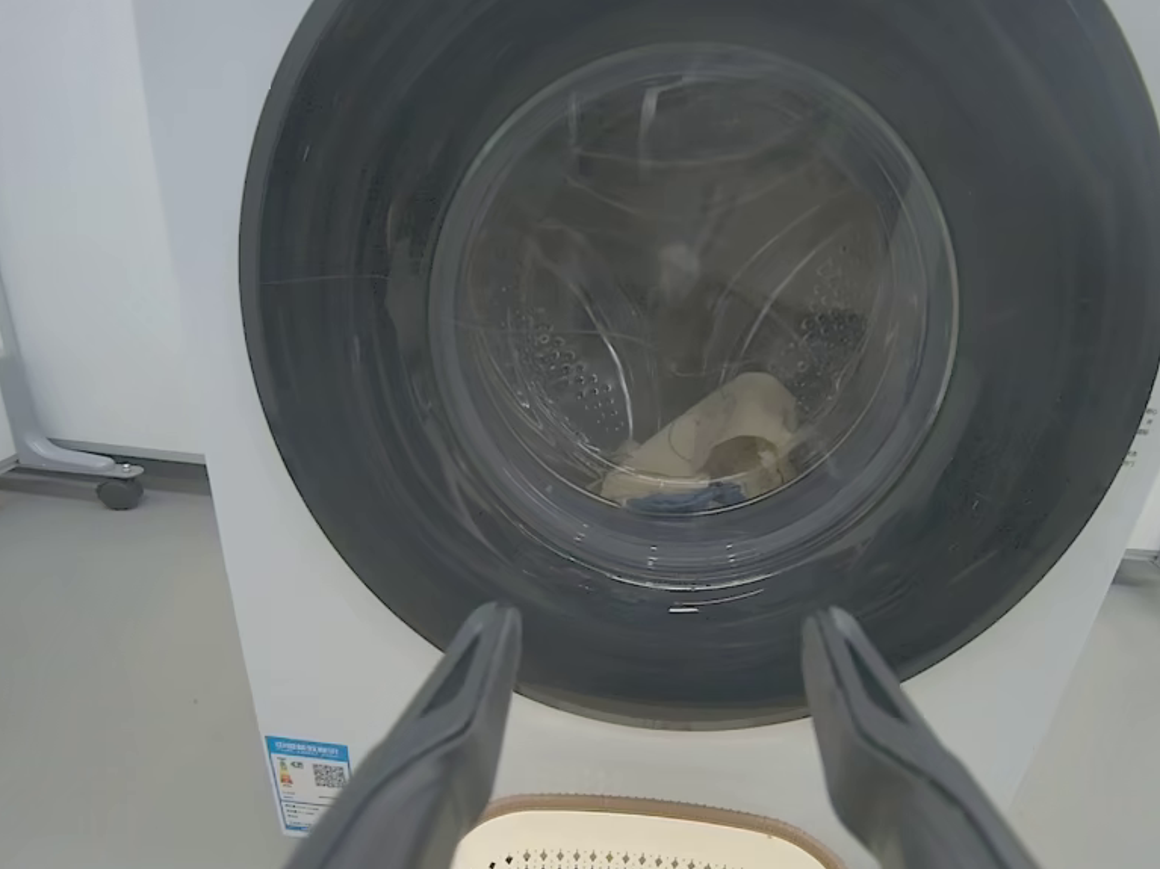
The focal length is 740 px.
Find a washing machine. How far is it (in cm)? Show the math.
Pixel: (675, 274)
Edge pixels: (209, 436), (1136, 436)
Span in pixels = 1136 − 209 = 927 px
True span ≈ 53.5 cm
Distance = focal length × true span / span in pixels = 740 × 53.5 / 927 = 42.7 cm
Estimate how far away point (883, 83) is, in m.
0.350
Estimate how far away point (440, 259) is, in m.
0.410
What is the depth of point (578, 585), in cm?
46.8
